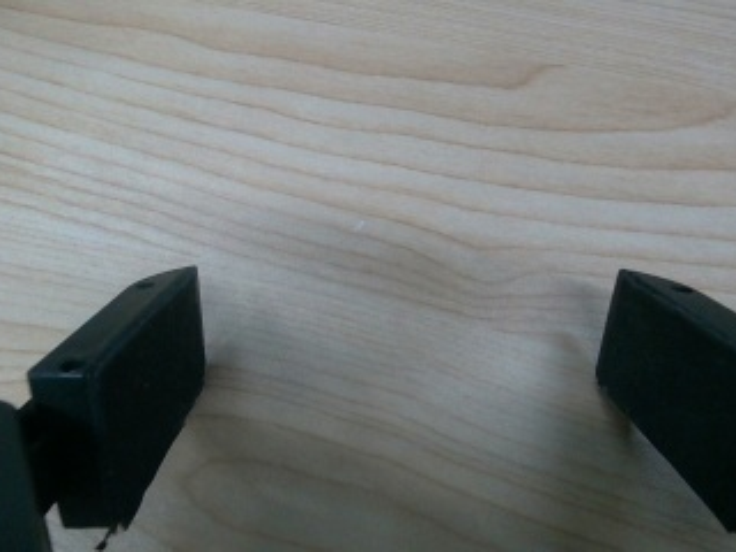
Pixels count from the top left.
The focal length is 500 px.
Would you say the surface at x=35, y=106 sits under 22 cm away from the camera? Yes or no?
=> yes
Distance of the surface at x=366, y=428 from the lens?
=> about 10 cm
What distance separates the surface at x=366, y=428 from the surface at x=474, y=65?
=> about 11 cm
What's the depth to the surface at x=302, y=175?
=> about 13 cm
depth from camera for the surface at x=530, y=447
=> about 10 cm
